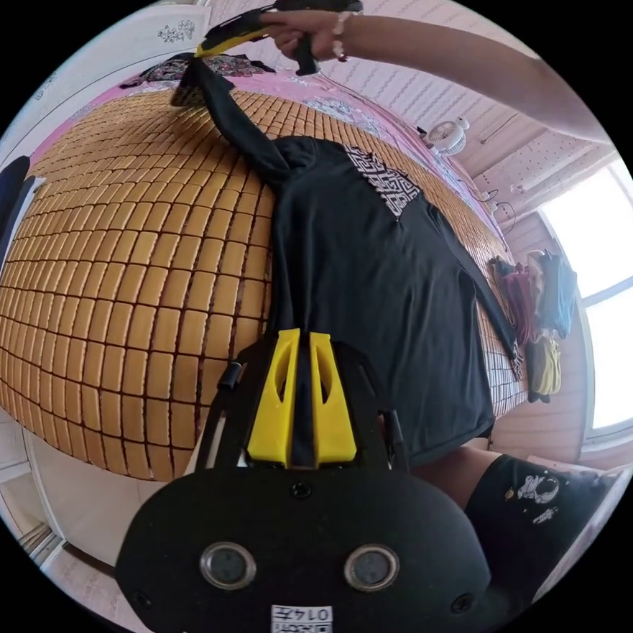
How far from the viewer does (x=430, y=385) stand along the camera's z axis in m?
0.278

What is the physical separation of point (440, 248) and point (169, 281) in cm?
51.3

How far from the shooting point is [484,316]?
43.6 centimetres

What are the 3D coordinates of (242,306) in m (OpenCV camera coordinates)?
(-0.074, -0.011, 0.195)

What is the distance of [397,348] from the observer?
26.5 cm

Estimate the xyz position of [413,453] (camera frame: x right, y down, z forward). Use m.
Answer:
(0.141, 0.191, 0.229)

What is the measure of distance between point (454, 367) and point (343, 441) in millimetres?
358

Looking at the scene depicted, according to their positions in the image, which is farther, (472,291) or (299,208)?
(472,291)

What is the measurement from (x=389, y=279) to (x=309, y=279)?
0.135 metres

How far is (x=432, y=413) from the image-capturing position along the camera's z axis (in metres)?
0.266

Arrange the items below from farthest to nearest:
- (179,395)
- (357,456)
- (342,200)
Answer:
(342,200)
(179,395)
(357,456)

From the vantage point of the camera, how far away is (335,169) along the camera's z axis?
1.055ft

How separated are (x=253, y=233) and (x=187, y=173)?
15.2 centimetres

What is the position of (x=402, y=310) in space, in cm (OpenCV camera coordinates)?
(12.9, -1.1, 28.9)

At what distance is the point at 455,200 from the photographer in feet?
2.202

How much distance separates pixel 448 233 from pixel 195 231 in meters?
0.594

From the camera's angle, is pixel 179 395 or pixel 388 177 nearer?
pixel 179 395

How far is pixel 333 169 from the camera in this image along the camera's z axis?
0.320 metres

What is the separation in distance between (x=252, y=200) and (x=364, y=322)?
21.9cm

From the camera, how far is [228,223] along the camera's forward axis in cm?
21.4

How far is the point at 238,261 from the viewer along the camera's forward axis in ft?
0.679

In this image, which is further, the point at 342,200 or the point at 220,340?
the point at 342,200

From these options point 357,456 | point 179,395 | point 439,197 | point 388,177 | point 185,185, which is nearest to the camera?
point 357,456
